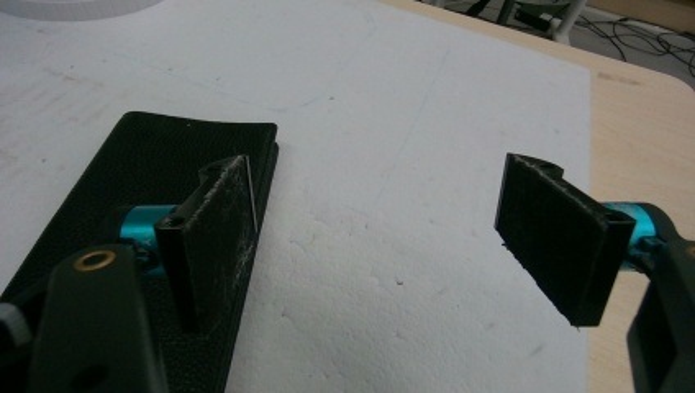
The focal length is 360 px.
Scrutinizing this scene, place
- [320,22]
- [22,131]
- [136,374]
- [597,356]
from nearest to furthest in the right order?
[136,374] < [597,356] < [22,131] < [320,22]

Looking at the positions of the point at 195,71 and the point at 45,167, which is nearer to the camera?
the point at 45,167

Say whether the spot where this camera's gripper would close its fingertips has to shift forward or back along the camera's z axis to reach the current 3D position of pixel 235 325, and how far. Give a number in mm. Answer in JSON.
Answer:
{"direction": "forward", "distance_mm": 36}

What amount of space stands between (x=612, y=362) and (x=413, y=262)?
99mm

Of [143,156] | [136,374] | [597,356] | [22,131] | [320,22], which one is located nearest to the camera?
[136,374]

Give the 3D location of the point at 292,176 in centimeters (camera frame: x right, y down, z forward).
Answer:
(-3.2, -1.2, 21.2)

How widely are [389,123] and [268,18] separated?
0.549 feet

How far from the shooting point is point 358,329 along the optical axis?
0.161 m

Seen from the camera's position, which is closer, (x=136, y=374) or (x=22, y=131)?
(x=136, y=374)

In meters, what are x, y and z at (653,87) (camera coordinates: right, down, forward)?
(0.271, -0.096, 0.313)

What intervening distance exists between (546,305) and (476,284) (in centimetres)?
3.5

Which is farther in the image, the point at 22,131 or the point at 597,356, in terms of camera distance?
the point at 22,131

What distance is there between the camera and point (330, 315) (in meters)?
0.164

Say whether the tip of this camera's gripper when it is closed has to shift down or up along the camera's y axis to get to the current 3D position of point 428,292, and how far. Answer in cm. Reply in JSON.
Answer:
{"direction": "down", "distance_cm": 4.1}

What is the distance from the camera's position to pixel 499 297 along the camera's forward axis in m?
0.176

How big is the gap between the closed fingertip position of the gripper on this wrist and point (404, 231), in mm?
86

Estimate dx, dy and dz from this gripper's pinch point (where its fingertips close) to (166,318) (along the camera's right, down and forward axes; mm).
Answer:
(-75, 39, 18)

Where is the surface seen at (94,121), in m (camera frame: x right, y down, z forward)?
(-0.161, -0.047, 0.225)

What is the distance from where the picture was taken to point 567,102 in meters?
0.280

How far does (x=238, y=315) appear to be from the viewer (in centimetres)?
15.2

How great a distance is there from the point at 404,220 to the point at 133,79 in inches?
8.54

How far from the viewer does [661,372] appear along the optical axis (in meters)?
0.063

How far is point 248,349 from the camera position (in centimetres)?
15.2

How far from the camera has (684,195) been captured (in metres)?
0.234

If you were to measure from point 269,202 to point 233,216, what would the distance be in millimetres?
103

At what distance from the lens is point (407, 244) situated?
19.0cm

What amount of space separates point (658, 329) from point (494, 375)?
0.103 metres
